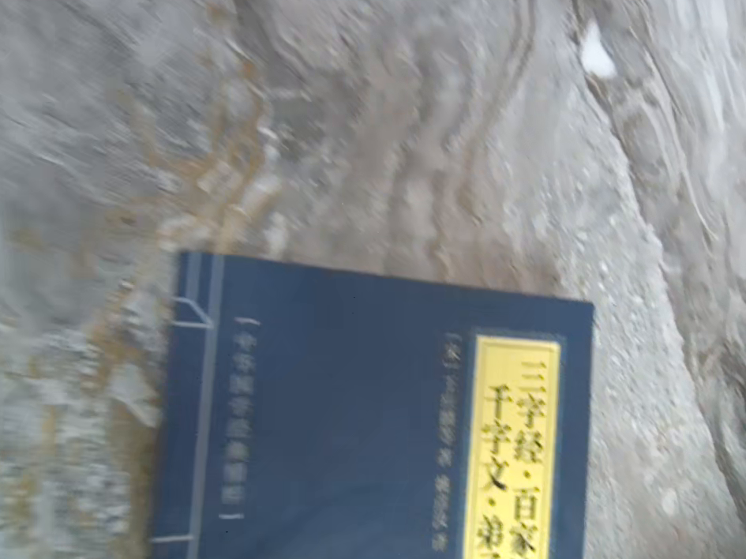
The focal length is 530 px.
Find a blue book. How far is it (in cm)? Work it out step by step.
Location: (372, 489)
Endpoints: (153, 508), (582, 541)
Apparent size = √((582 − 153)² + (541 − 508)²) = 430 px
Actual size ≈ 13.6 cm
Depth = focal length × actual size ÷ apparent size = 530 × 13.6 ÷ 430 = 16.8 cm
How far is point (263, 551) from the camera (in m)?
0.141
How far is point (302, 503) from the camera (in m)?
0.147
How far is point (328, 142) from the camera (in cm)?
16.2
